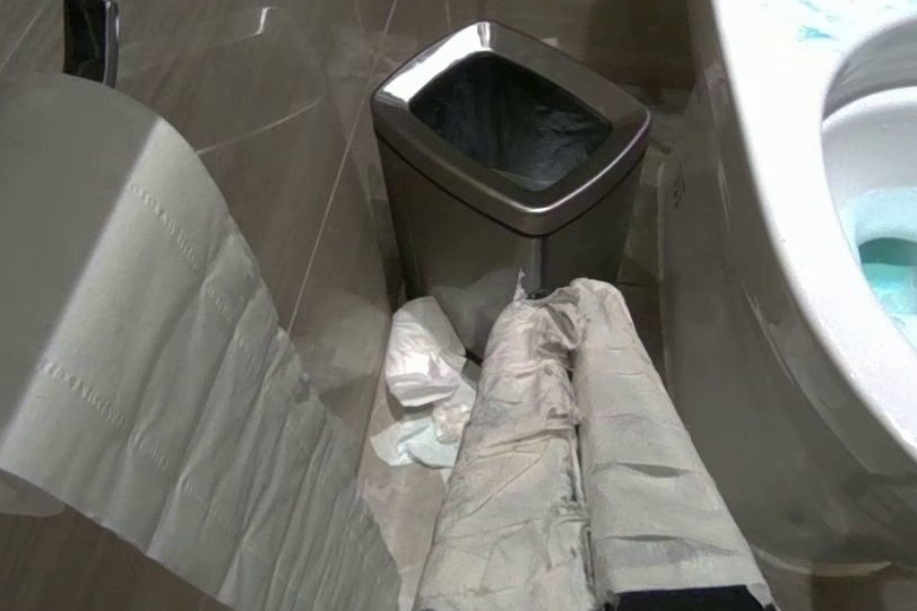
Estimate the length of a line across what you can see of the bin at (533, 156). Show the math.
True size ≈ 27.2 cm
Edges: (396, 234), (635, 99)
Size in pixels = √((635 − 396)² + (234 − 99)²) = 274 px
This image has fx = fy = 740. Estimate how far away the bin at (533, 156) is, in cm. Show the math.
Depth = focal length × true size / size in pixels = 740 × 27.2 / 274 = 73.5 cm
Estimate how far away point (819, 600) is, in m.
0.719
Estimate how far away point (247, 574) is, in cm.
29.1
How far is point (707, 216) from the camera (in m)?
0.592
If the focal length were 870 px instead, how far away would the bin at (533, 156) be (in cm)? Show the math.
Depth = focal length × true size / size in pixels = 870 × 27.2 / 274 = 86.4 cm
